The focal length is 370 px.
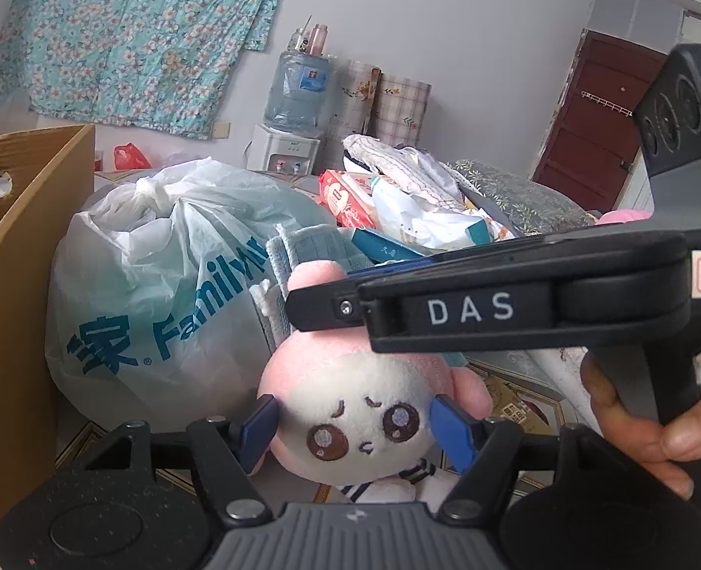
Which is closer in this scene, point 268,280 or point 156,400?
point 156,400

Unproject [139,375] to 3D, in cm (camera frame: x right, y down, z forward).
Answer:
(-9.6, 3.9, 14.5)

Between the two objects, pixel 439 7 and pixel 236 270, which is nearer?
pixel 236 270

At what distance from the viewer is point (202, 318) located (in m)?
0.163

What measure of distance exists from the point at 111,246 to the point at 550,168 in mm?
2907

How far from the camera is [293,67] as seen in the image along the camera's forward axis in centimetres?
139.0

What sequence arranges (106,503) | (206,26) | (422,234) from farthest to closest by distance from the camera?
(206,26)
(422,234)
(106,503)

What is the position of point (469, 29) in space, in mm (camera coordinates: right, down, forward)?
(673, -1501, 1686)

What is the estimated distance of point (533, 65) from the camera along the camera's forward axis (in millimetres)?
1978

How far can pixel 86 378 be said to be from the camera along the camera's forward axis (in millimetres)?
149

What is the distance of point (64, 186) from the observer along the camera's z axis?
194mm

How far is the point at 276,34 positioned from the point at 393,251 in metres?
1.629

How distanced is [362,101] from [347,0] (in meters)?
0.558

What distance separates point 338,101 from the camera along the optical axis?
1.630 m

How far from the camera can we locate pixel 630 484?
0.172ft

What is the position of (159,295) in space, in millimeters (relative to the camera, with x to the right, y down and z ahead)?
(-90, 4, 158)

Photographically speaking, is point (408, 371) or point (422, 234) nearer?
point (408, 371)

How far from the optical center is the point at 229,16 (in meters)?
1.271

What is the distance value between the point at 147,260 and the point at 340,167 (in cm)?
175.1

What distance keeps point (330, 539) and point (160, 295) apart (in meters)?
0.144

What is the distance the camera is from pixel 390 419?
0.423 feet

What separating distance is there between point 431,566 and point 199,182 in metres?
0.234

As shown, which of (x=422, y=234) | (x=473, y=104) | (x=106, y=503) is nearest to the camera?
(x=106, y=503)
